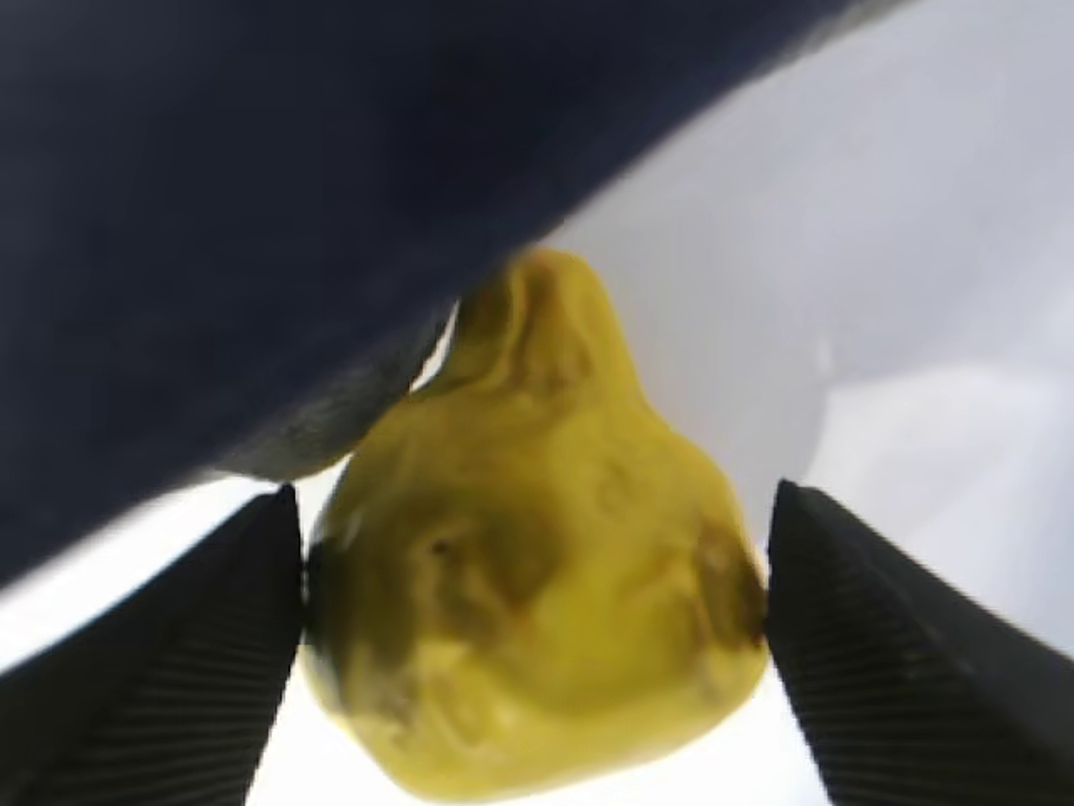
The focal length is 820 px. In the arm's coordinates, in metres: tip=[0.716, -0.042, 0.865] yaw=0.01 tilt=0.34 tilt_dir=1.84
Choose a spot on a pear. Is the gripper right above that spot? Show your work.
Pear: at (537, 638)
Spot straight below the gripper: (532, 545)
Error right in the image: about 0.002 m
Error up in the image: about -0.007 m
Image right, in the arm's axes = (cos(yaw), sin(yaw)) = (cos(0.01), sin(0.01)) = (1.000, 0.010)
Image up, in the arm's axes = (-sin(yaw), cos(yaw)) = (-0.010, 1.000)
Move = error right * image right + error up * image up = 0.002 * (1.000, 0.010) + (-0.007) * (-0.010, 1.000) = (0.002, -0.007) m
Goal = tip + move = (0.716, -0.042) + (0.002, -0.007) = (0.718, -0.049) m
Distance to move = sqrt(0.002^2 + (-0.007)^2) = 0.007 m
Lined up (within 0.02 m)? 0.007 < 0.02, so yes
